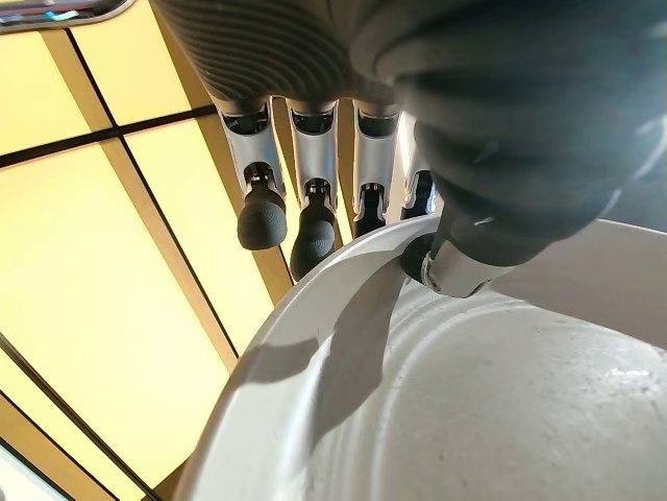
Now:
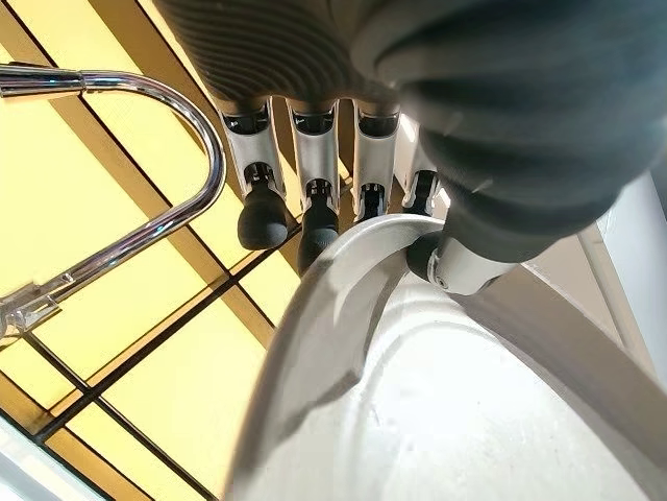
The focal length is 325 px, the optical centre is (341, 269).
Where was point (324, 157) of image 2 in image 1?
moved
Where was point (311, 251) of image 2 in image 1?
on the gripper
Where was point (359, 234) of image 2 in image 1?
moved
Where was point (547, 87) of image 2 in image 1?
on the gripper
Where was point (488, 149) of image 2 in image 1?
on the gripper
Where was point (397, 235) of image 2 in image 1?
moved
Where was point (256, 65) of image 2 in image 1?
on the gripper
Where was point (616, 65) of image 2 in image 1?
on the gripper
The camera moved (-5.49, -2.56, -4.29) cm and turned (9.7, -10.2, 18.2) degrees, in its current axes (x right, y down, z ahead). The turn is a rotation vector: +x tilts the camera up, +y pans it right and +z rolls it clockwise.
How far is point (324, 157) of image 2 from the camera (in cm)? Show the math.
Same point in image 1: it moved, so can't triangulate
Estimated depth ≈ 9.9 cm
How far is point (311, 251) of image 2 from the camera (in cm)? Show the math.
Same point in image 1: it moves with the camera, so can't triangulate
Estimated depth ≈ 9.6 cm
